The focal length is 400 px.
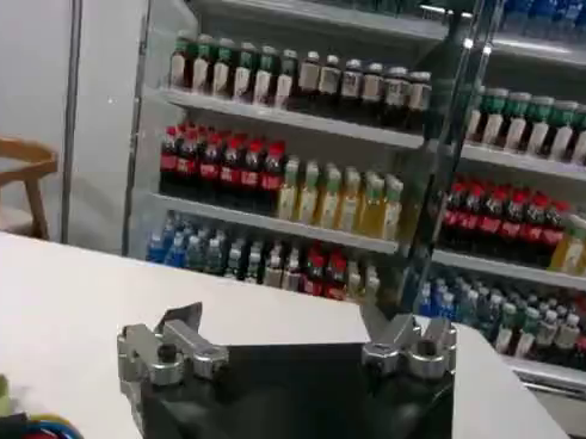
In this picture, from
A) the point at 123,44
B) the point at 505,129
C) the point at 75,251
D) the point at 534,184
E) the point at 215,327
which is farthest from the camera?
the point at 123,44

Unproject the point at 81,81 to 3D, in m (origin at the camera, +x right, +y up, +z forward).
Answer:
(-1.031, 0.671, 1.877)

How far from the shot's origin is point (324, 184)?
137.2cm

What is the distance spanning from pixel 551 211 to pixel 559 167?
160 mm

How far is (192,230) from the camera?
60.39 inches

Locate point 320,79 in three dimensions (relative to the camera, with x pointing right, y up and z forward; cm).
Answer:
(8.8, 45.5, 129.9)

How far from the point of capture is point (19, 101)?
1.921m

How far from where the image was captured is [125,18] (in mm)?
1805

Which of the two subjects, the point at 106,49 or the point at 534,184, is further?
the point at 106,49

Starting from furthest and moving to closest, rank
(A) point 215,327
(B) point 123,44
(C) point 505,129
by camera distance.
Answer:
1. (B) point 123,44
2. (C) point 505,129
3. (A) point 215,327

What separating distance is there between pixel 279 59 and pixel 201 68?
0.262 meters

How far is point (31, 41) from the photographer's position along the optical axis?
1856 mm

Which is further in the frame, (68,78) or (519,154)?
(68,78)

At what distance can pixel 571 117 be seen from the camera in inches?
51.19

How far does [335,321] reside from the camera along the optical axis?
58.5 cm

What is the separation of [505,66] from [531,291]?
2.830 ft

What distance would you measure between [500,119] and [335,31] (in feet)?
2.073

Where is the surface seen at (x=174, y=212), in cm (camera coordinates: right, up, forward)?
(-50.1, 2.7, 164.9)

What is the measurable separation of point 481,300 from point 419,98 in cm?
73.3

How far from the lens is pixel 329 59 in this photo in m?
1.293

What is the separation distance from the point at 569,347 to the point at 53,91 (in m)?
2.460

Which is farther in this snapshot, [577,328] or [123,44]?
[123,44]

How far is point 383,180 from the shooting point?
139.9 centimetres
